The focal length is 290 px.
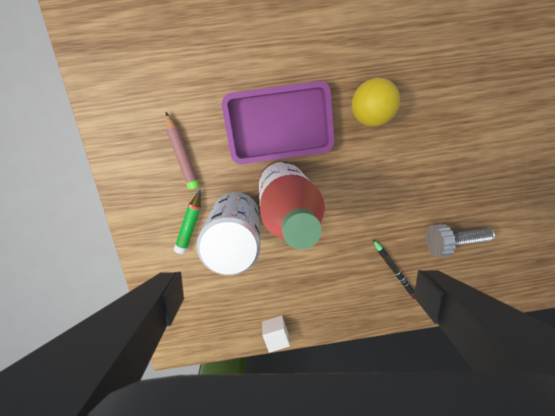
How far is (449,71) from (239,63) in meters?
0.277

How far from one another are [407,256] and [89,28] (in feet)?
1.726

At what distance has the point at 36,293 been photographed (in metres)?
1.305

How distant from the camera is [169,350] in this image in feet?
1.538

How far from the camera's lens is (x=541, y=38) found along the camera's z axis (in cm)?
37.6

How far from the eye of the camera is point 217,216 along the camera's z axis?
0.986 ft

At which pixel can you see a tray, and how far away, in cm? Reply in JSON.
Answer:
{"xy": [278, 122], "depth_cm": 37.8}

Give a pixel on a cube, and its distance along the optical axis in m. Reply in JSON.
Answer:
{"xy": [275, 333], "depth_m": 0.434}

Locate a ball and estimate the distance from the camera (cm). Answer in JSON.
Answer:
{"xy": [375, 102], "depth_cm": 33.0}

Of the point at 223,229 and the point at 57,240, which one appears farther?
the point at 57,240

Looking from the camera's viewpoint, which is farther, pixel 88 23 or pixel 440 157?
pixel 440 157

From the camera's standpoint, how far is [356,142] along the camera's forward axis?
396 mm

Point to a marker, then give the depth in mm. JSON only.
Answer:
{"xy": [181, 153], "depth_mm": 368}

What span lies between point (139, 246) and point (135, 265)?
32mm

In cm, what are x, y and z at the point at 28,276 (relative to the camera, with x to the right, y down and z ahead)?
(-111.4, 30.5, 127.9)

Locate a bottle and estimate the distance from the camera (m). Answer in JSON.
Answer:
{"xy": [287, 199], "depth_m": 0.246}

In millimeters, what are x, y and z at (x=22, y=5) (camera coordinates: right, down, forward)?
(-890, -709, 1000)

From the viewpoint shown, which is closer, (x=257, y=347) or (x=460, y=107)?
(x=460, y=107)

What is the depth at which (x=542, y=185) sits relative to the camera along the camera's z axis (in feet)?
1.429

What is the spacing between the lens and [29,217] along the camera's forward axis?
3.960 feet

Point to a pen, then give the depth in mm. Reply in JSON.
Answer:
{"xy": [395, 269], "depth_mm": 446}

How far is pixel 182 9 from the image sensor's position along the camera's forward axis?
337 millimetres

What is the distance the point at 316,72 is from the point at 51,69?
1.177 m
